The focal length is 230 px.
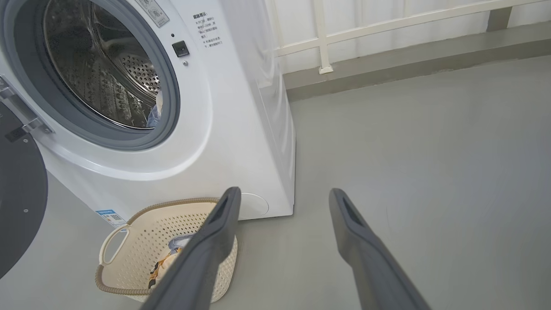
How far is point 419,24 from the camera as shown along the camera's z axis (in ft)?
3.456

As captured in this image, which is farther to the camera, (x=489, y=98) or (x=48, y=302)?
(x=489, y=98)

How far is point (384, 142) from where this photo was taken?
2.416 ft

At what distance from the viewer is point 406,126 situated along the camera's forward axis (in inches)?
30.18

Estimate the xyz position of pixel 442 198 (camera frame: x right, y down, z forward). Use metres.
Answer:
(0.400, 0.106, 0.523)

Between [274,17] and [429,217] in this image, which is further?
[274,17]

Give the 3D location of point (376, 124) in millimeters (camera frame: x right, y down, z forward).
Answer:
(373, -112, 825)

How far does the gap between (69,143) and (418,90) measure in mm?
1185

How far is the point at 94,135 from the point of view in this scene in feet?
1.672

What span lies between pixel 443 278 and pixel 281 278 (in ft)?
1.033

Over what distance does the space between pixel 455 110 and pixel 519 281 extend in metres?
0.588

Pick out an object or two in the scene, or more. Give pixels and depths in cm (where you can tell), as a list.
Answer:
- basket (123, 286)
- white railing (323, 35): 105.6 cm

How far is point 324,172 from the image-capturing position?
2.321 ft

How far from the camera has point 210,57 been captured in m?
0.358

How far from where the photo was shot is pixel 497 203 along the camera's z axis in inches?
18.60

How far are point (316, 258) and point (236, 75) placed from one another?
0.419 metres

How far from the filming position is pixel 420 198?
0.542m

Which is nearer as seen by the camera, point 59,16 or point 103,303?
point 59,16
